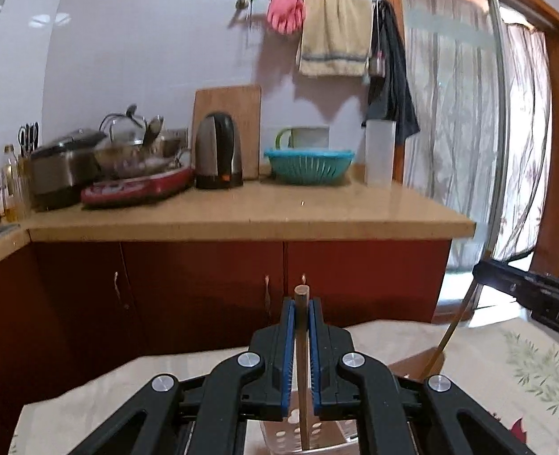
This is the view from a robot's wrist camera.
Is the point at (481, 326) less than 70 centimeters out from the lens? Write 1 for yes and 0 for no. 1
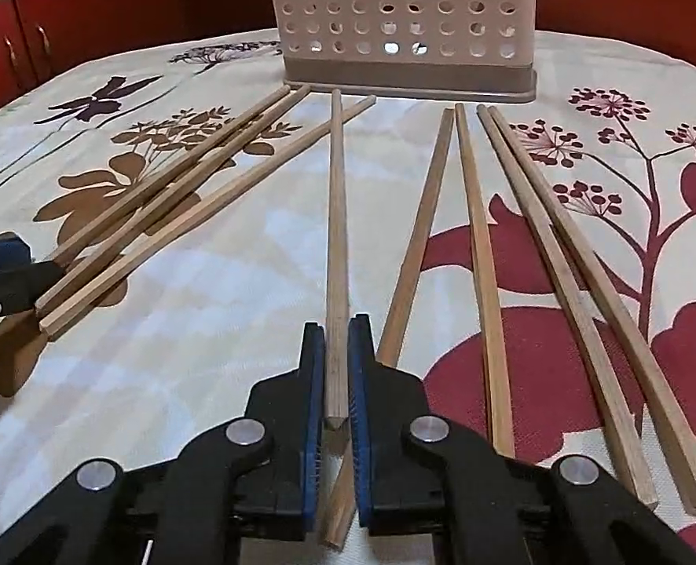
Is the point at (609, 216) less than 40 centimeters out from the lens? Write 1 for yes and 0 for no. 1
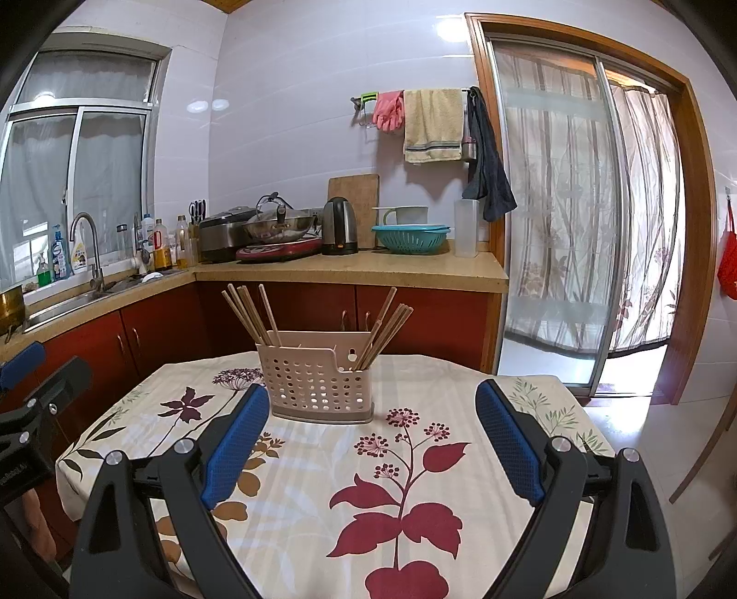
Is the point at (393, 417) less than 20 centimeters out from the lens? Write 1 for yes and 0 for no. 0
